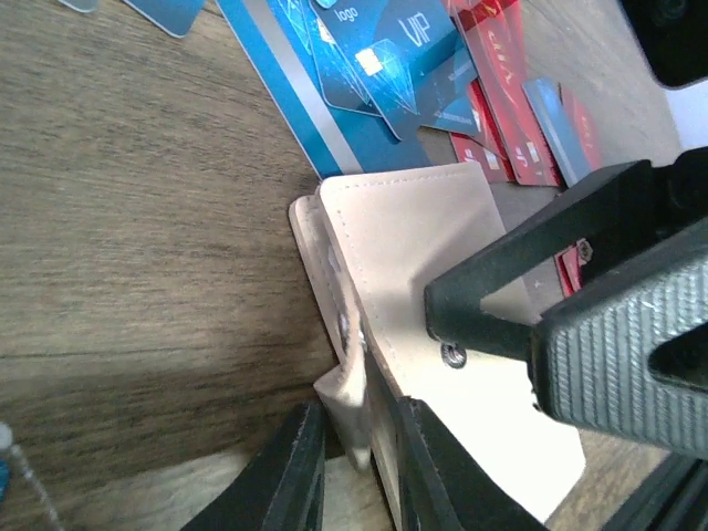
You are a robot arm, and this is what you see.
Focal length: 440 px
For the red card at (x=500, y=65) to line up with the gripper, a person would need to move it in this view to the left.
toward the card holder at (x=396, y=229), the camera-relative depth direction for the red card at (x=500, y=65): closer
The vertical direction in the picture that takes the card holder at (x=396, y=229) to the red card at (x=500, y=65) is up.
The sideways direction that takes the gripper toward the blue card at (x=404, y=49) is right.
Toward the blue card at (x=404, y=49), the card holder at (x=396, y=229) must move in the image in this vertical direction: up.
